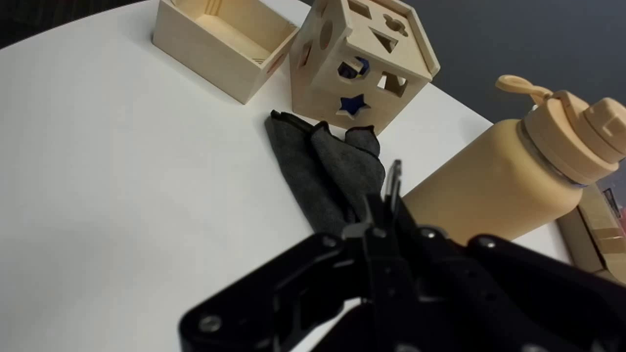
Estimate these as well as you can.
| depth to the spatula at (393, 182) (cm) | 16.0 |
| greater camera distance (point (250, 216), point (419, 132)) | point (419, 132) |
| distance the spatula at (393, 182) to the cloth at (313, 181) (cm) | 25.1 |
| point (480, 75) or the cloth at (313, 181) in front | cloth at (313, 181) |
